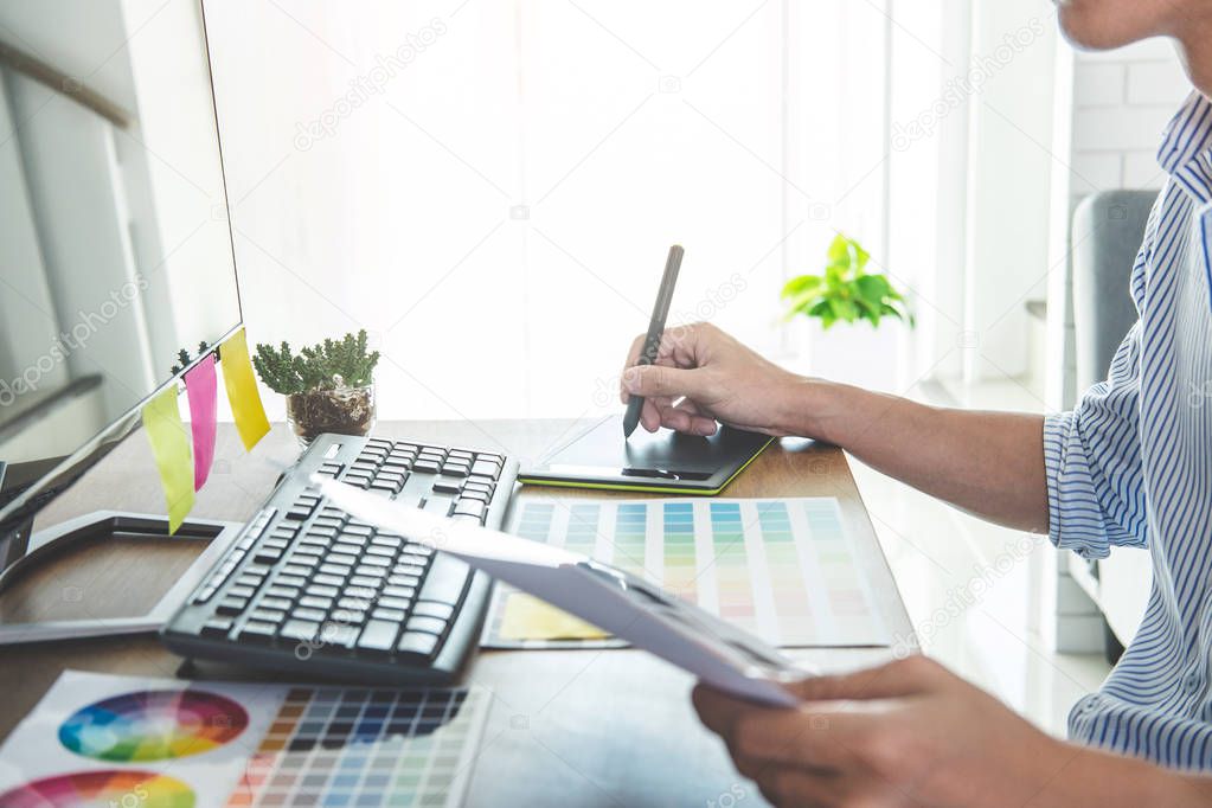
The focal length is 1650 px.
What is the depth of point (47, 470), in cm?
88.1
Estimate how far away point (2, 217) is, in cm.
85.7
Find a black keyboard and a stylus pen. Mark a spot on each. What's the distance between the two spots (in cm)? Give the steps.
Black keyboard: pixel (351, 571), depth ≈ 88.3 cm
Stylus pen: pixel (654, 333), depth ≈ 119.0 cm
Gap across the image ≈ 22.1 cm
Depth gap = 119.0 - 88.3 = 30.7 cm
Straight-line distance = sqrt(gap across the image^2 + depth gap^2) = sqrt(22.1^2 + 30.7^2) = 37.8 cm
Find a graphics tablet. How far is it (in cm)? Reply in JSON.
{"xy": [648, 460], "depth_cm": 111.0}
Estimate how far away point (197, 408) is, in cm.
106.6
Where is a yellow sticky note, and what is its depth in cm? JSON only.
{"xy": [171, 454], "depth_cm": 101.2}
